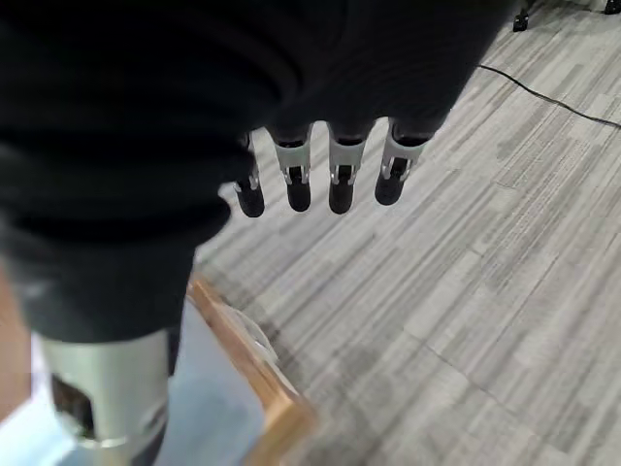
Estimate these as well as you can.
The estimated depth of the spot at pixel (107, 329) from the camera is 6.5cm.
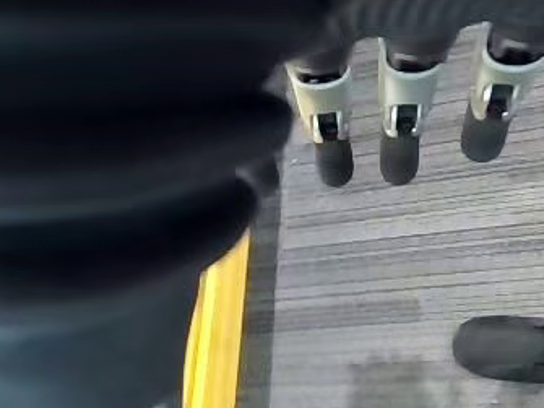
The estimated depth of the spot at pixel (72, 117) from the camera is 6.0cm.
